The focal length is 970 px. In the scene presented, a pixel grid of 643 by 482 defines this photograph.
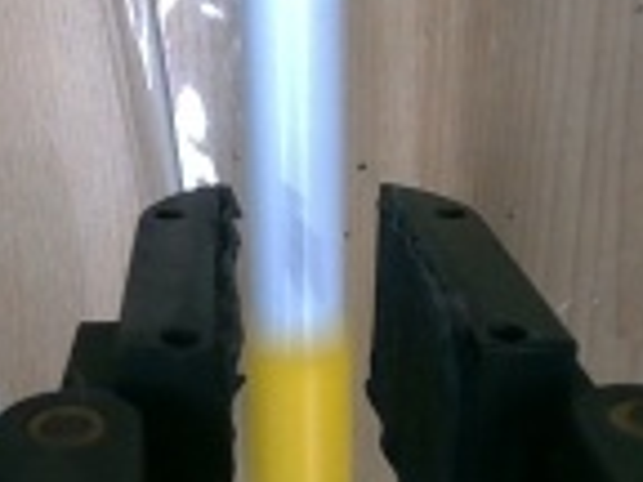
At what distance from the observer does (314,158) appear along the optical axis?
14.6 centimetres

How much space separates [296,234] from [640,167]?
0.189ft

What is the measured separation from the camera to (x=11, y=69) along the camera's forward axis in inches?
6.27

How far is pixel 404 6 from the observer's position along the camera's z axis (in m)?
0.153

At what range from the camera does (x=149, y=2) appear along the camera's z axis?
6.05 inches

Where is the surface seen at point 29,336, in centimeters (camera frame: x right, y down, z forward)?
(-5.6, 1.8, 18.2)

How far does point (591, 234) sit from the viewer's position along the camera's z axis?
168 millimetres

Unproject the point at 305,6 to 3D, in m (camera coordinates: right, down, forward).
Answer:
(-0.002, -0.033, 0.137)

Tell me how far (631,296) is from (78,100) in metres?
0.100

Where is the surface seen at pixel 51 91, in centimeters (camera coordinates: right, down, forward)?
(-4.6, -2.5, 16.1)

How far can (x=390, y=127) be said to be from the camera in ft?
0.529

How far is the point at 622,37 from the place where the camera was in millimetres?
153

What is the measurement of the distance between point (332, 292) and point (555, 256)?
41 mm

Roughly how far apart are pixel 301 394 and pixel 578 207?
5.5cm

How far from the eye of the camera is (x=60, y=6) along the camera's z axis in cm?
15.4

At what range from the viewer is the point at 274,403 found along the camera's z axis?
6.39 inches

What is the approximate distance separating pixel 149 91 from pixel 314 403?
0.193 ft

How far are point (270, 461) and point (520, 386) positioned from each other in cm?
9.9
